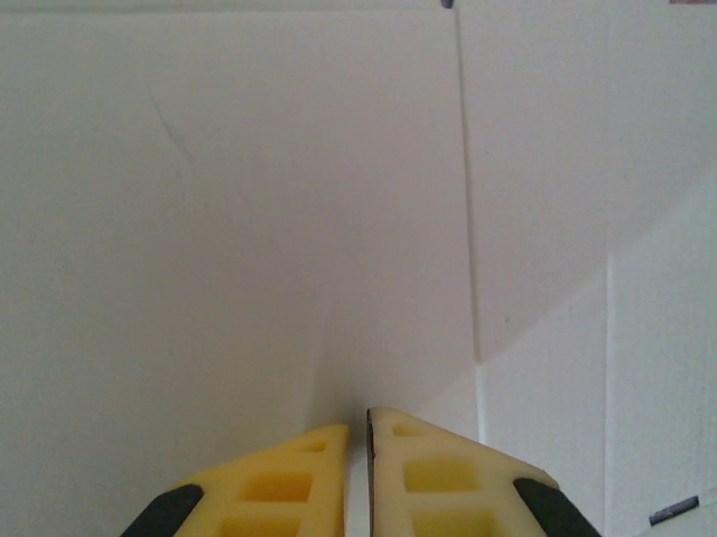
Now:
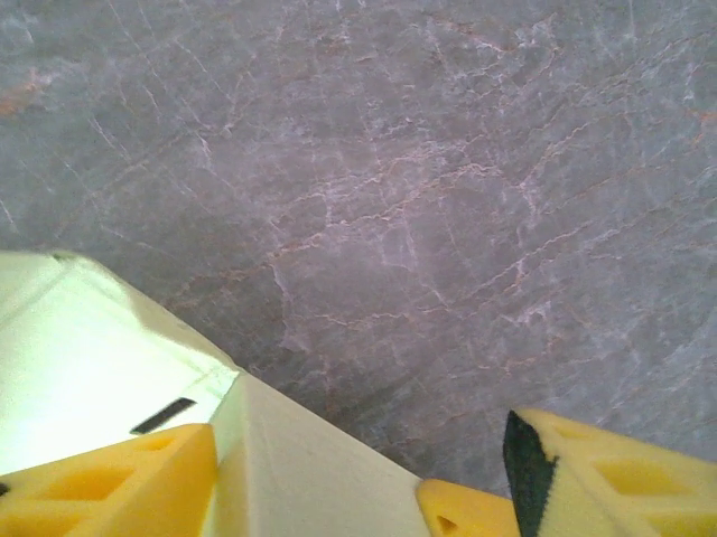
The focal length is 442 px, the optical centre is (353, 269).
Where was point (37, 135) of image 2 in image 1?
out of view
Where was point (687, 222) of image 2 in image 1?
out of view
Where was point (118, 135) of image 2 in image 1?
out of view
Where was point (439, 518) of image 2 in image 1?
moved
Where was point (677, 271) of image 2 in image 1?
out of view
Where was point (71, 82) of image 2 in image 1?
out of view
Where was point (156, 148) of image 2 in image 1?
out of view
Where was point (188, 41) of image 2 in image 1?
out of view
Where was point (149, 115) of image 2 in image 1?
out of view
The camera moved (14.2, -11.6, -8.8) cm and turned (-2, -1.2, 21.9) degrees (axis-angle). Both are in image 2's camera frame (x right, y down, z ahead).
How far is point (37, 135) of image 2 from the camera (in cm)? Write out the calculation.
In image 1: out of view, so can't triangulate
Estimated depth: about 17.1 cm
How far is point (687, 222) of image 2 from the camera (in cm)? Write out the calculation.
In image 1: out of view, so can't triangulate
Estimated depth: about 29.3 cm
